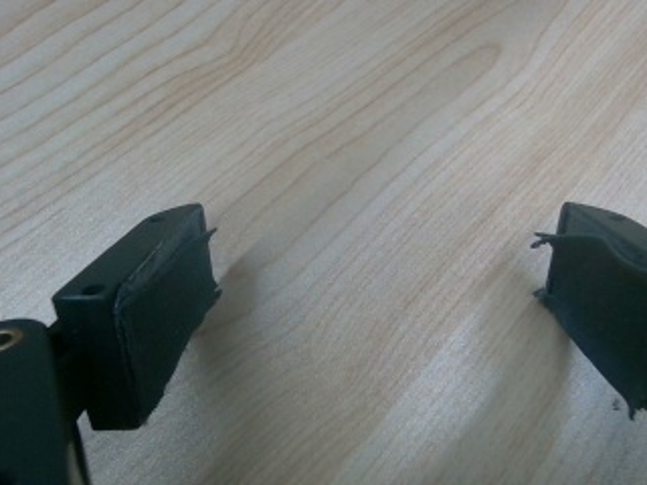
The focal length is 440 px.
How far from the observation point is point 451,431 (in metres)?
0.093

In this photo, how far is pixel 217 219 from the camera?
4.60 inches

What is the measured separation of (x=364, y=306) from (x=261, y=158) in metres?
0.051

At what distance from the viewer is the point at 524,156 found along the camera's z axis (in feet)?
0.394

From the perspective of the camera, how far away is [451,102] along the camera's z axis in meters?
0.129

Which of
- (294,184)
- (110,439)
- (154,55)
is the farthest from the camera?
(154,55)

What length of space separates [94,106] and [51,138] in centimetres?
1.5

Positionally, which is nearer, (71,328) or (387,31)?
(71,328)

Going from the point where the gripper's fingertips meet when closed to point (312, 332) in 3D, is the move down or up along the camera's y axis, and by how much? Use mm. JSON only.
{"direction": "down", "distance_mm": 26}

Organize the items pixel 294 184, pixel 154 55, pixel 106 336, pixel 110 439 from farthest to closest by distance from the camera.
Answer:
pixel 154 55, pixel 294 184, pixel 110 439, pixel 106 336

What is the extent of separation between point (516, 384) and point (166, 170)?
4.13 inches

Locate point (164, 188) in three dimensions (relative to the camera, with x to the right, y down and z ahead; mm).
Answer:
(-43, -14, 121)

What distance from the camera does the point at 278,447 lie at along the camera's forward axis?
0.094 meters

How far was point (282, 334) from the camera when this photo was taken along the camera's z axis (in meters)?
0.104

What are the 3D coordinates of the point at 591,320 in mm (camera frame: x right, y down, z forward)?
(52, 15, 81)

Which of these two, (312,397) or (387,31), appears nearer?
(312,397)

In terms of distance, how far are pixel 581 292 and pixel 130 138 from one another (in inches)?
4.79

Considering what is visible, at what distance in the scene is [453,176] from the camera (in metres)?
0.118

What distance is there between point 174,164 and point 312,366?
0.067m

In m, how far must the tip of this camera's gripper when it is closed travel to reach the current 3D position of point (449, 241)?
0.021

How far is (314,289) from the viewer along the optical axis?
0.354 feet

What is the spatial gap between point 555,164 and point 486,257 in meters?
0.036

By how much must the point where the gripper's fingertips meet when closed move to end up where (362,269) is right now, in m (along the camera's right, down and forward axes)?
(-0.002, 0.011, 0.002)

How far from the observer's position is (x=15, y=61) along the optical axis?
0.143 metres

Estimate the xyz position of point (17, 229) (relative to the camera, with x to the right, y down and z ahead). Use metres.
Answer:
(-0.079, -0.003, 0.119)

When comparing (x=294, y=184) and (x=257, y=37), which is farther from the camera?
(x=257, y=37)

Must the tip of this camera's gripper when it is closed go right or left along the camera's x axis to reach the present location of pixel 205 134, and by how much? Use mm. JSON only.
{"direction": "left", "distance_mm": 45}
